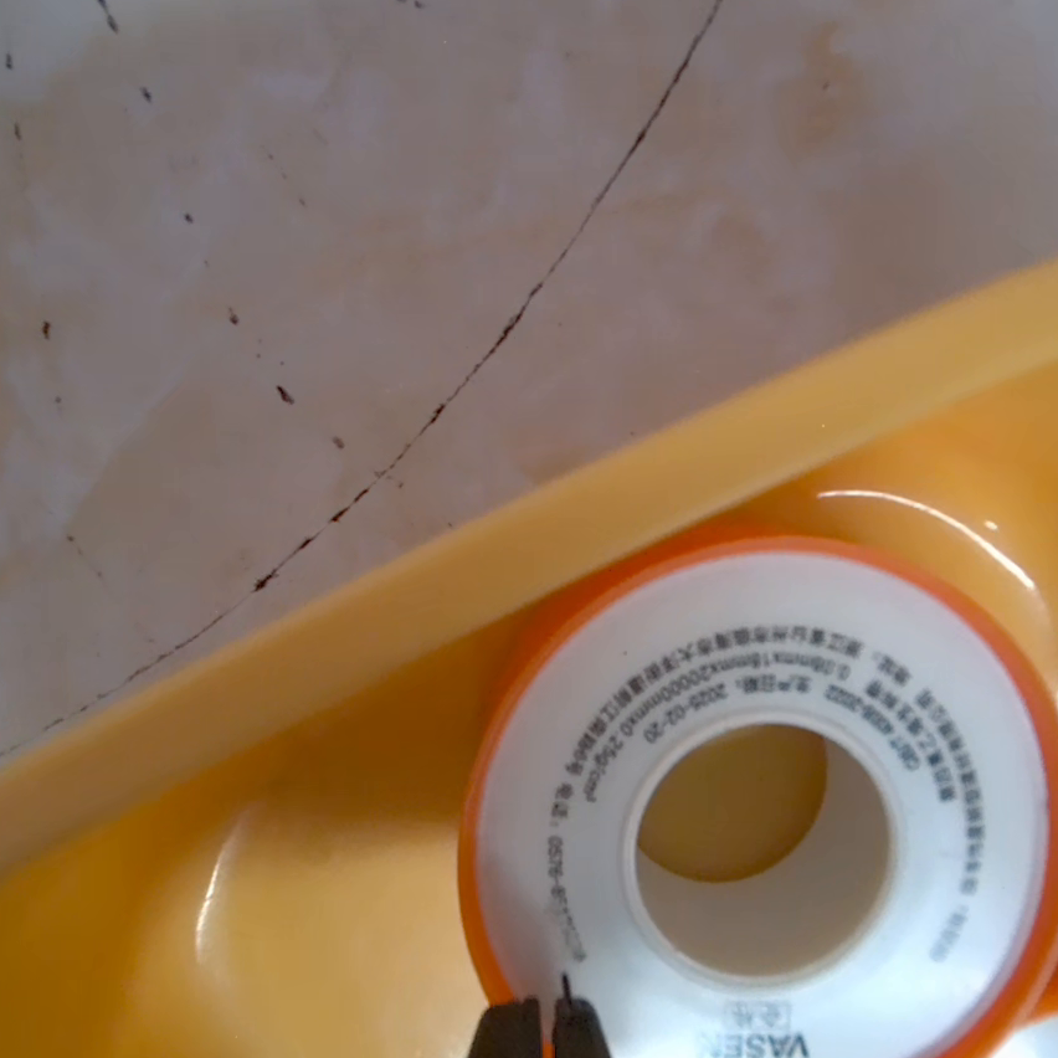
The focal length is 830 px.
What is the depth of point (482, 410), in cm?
11.1
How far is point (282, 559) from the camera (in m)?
0.113
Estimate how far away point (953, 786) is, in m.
0.095
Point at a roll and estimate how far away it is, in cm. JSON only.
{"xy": [804, 992], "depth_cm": 9.8}
